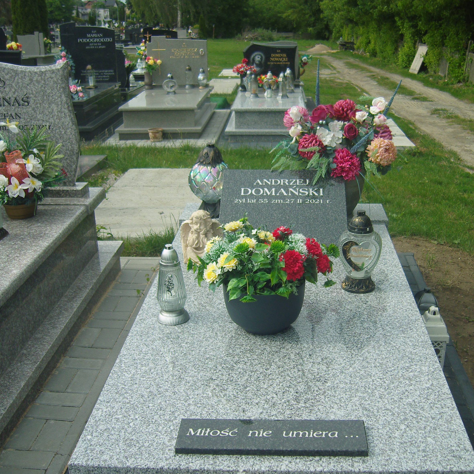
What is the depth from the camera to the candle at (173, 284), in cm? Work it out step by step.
Edge pixels: (170, 243), (174, 324)
Actual size across the view ≈ 29.9 cm
Size in pixels = √((174 − 170)² + (324 − 243)²) = 81 px
Focal length ≈ 640 px
Depth = focal length × actual size ÷ size in pixels = 640 × 29.9 ÷ 81 = 236.2 cm
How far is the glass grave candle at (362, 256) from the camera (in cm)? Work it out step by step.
Edge pixels: (364, 210), (350, 292)
Actual size across the view ≈ 33.8 cm
Size in pixels = √((364 − 350)² + (292 − 210)²) = 83 px
Depth = focal length × actual size ÷ size in pixels = 640 × 33.8 ÷ 83 = 260.6 cm
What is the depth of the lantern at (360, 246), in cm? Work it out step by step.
Edge pixels: (364, 210), (350, 292)
Actual size across the view ≈ 33.8 cm
Size in pixels = √((364 − 350)² + (292 − 210)²) = 83 px
Depth = focal length × actual size ÷ size in pixels = 640 × 33.8 ÷ 83 = 260.6 cm
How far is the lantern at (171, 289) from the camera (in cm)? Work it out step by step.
Edge pixels: (170, 244), (174, 325)
Actual size across the view ≈ 29.8 cm
Size in pixels = √((174 − 170)² + (325 − 244)²) = 81 px
Depth = focal length × actual size ÷ size in pixels = 640 × 29.8 ÷ 81 = 235.5 cm
